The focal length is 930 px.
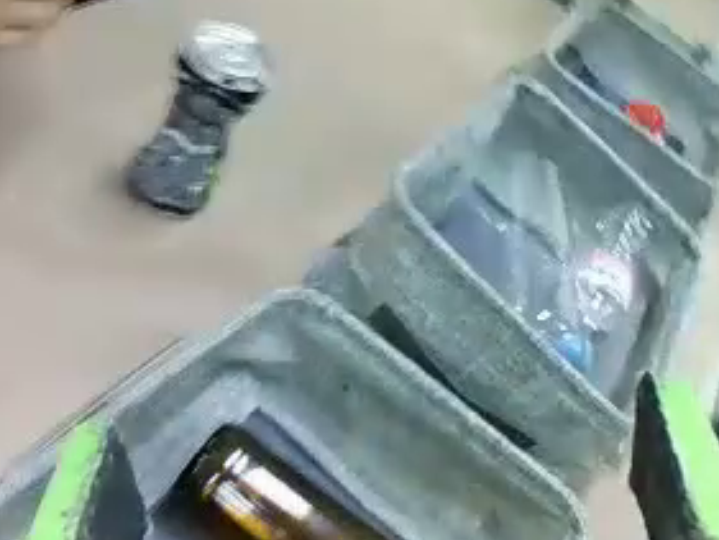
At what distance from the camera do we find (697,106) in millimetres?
1066

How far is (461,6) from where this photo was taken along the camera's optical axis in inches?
41.29

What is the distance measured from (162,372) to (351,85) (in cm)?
46.5

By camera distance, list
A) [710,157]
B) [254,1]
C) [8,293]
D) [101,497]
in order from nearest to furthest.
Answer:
[101,497] → [8,293] → [254,1] → [710,157]

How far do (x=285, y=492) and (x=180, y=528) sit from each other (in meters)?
0.06

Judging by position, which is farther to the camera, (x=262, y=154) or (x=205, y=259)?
(x=262, y=154)

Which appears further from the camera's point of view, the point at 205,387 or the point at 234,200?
the point at 234,200

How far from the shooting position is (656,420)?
13.5cm

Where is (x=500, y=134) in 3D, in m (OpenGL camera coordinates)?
(0.119, 0.114, -0.774)

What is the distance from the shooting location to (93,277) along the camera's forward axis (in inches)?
21.53

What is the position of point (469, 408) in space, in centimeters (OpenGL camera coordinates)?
(6.7, -8.5, -56.1)

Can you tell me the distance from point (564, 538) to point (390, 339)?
0.16 metres

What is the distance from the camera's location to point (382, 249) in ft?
1.80

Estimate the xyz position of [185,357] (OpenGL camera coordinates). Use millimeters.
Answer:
(-82, -42, -437)

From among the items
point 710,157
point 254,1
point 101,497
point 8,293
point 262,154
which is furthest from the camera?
point 710,157

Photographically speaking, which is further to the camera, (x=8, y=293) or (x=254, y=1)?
(x=254, y=1)

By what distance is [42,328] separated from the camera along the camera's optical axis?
0.50 meters

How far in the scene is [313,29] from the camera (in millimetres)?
862

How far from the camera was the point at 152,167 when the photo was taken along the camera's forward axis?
1.932 feet

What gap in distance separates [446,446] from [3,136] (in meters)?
0.35

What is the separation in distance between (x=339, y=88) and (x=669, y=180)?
1.052ft

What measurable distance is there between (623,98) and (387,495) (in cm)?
70.1

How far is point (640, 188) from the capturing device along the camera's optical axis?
0.75 meters
